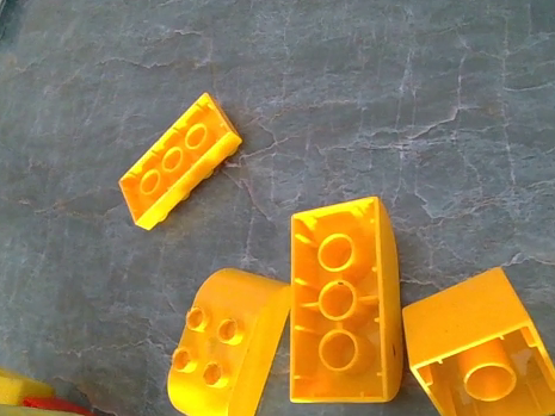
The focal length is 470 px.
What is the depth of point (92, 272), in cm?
25.1
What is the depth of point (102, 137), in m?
0.28
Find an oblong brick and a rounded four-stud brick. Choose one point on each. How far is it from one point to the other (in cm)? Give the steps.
Oblong brick: at (341, 300), depth ~ 15.2 cm
Rounded four-stud brick: at (222, 354), depth ~ 16.8 cm
Difference across the image ~ 4.5 cm
Depth difference = 16.8 - 15.2 = 1.6 cm
Straight-line distance = sqrt(difference across the image**2 + depth difference**2) = sqrt(4.5**2 + 1.6**2) = 4.8 cm
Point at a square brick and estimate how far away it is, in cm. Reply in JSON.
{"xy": [487, 352], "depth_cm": 12.0}
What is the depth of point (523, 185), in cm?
14.8
